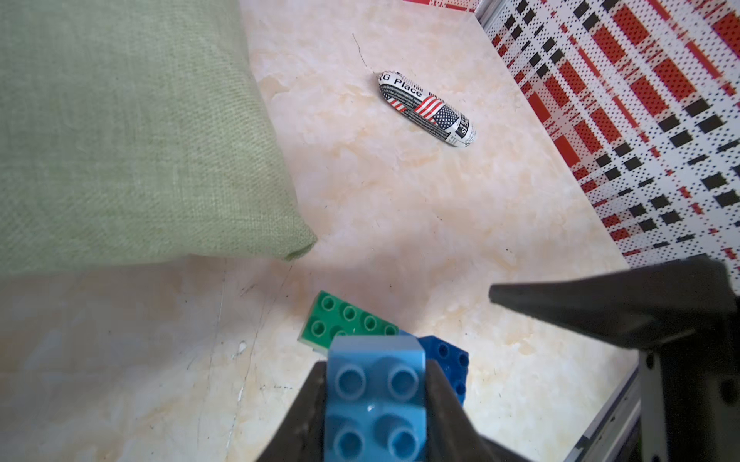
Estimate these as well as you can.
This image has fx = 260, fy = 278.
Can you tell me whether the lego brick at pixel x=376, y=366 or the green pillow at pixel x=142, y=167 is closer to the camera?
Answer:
The nearer one is the lego brick.
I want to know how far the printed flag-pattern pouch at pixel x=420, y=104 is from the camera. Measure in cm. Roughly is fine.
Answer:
The printed flag-pattern pouch at pixel x=420, y=104 sits about 36 cm away.
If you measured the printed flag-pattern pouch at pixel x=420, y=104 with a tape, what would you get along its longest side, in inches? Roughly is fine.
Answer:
Best guess, 6 in.
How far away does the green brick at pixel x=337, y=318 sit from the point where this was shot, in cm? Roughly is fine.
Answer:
Looks like 18 cm.
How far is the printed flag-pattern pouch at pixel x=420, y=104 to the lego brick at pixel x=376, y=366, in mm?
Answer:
About 345 mm apart.
